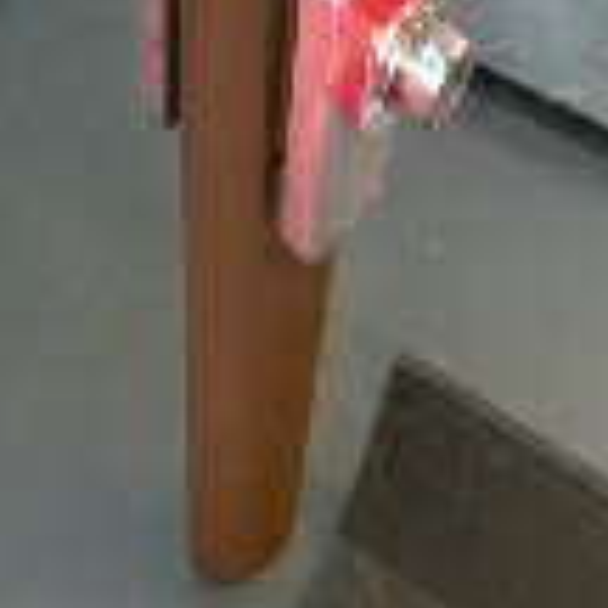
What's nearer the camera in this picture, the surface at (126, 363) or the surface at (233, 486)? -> The surface at (233, 486).
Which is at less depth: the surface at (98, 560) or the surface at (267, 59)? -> The surface at (267, 59).
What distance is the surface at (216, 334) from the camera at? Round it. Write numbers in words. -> Seven inches.
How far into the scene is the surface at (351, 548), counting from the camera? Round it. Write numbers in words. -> Nine inches.
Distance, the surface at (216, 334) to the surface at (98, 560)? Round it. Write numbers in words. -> Three inches.
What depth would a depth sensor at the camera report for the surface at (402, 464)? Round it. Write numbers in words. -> Nine inches.
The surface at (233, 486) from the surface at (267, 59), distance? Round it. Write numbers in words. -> Four inches.
